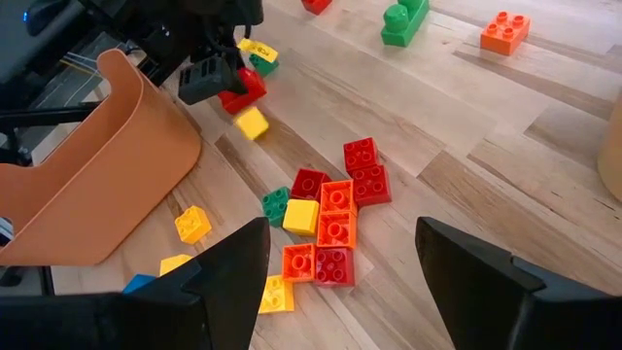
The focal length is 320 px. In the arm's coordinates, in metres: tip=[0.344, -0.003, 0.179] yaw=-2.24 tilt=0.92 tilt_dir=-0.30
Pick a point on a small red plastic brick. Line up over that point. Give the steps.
Small red plastic brick: at (333, 258)
Spot straight below the gripper: (427, 293)
Offset right in the picture ≈ -0.073 m
Offset up in the picture ≈ 0.031 m
Picture right, in the arm's axes = (cos(yaw), sin(yaw)) = (cos(-2.24), sin(-2.24)) = (-0.620, -0.784)
Picture up, in the arm's axes = (-sin(yaw), cos(yaw)) = (0.784, -0.620)
Move = offset right · picture right + offset up · picture up = -0.073 · (-0.620, -0.784) + 0.031 · (0.784, -0.620) = (0.070, 0.038) m
Goal = tip + move = (0.344, -0.003) + (0.070, 0.038) = (0.414, 0.035) m
Distance to move = √(0.070² + 0.038²) = 0.080 m
Lined up before the move (within 0.02 m)? 0.080 ≥ 0.02, so no
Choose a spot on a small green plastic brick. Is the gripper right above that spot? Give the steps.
Small green plastic brick: at (404, 14)
Spot straight below the gripper: (427, 293)
Offset right in the picture ≈ 0.026 m (measured in the arm's xy plane; from this camera angle, the point appears left of the landing spot)
Offset up in the picture ≈ 0.290 m
Picture right, in the arm's axes = (cos(yaw), sin(yaw)) = (cos(-2.24), sin(-2.24)) = (-0.620, -0.784)
Picture up, in the arm's axes = (-sin(yaw), cos(yaw)) = (0.784, -0.620)
Move = offset right · picture right + offset up · picture up = 0.026 · (-0.620, -0.784) + 0.290 · (0.784, -0.620) = (0.211, -0.200) m
Goal = tip + move = (0.344, -0.003) + (0.211, -0.200) = (0.555, -0.203) m
Distance to move = √(0.211² + (-0.200)²) = 0.291 m
Lined up (within 0.02 m)? 0.291 ≥ 0.02, so no
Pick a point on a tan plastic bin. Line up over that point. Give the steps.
Tan plastic bin: at (79, 199)
Spot straight below the gripper: (427, 293)
Offset right in the picture ≈ -0.338 m
Offset up in the picture ≈ 0.100 m
Picture right, in the arm's axes = (cos(yaw), sin(yaw)) = (cos(-2.24), sin(-2.24)) = (-0.620, -0.784)
Picture up, in the arm's axes = (-sin(yaw), cos(yaw)) = (0.784, -0.620)
Move = offset right · picture right + offset up · picture up = -0.338 · (-0.620, -0.784) + 0.100 · (0.784, -0.620) = (0.288, 0.203) m
Goal = tip + move = (0.344, -0.003) + (0.288, 0.203) = (0.632, 0.200) m
Distance to move = √(0.288² + 0.203²) = 0.352 m
Lined up before the move (within 0.02 m)? 0.352 ≥ 0.02, so no
